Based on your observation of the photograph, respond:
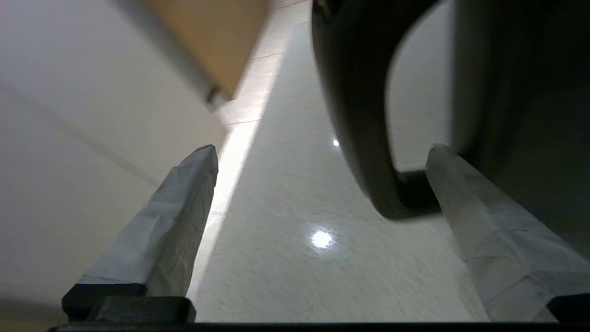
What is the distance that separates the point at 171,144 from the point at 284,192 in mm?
1113

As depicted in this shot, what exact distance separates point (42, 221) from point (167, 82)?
68.1 centimetres

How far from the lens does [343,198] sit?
1.007ft

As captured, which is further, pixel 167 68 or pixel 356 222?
pixel 167 68

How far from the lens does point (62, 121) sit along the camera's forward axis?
3.031ft

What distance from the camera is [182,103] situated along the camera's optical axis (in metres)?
1.35

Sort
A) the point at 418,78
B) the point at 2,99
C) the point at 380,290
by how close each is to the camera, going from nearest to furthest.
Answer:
the point at 380,290 → the point at 418,78 → the point at 2,99

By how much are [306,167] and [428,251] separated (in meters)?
0.16

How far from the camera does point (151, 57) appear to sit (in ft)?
3.92

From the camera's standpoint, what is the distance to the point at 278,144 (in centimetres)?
38.3

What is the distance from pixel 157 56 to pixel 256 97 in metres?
0.86

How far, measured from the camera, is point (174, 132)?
1321mm

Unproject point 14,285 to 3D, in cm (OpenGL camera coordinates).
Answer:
(-86.3, -35.5, -91.1)

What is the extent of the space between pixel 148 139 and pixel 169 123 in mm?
127

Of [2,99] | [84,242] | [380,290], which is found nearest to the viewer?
[380,290]

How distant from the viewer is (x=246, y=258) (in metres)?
0.32

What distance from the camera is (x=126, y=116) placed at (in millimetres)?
1113

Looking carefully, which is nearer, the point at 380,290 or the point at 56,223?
the point at 380,290

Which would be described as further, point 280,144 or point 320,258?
point 280,144

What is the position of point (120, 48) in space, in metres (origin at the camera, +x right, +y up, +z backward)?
(-0.635, 0.444, -1.074)

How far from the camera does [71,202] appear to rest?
3.287ft

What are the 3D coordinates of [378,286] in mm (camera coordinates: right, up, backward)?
(71, -99, -253)

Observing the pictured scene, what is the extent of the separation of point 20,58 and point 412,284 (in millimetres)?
1113
